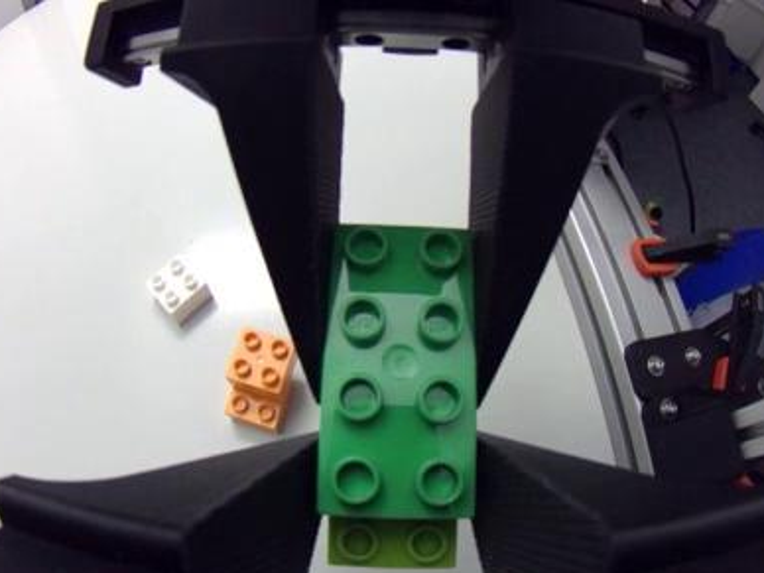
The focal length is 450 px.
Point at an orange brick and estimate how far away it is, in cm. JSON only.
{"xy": [262, 361], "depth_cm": 23.0}
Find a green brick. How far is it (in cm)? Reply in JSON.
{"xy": [398, 367], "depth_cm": 9.0}
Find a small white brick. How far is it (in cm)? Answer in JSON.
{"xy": [180, 292], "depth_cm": 25.9}
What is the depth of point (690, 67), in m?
0.082
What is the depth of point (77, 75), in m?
0.357
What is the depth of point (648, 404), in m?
0.244
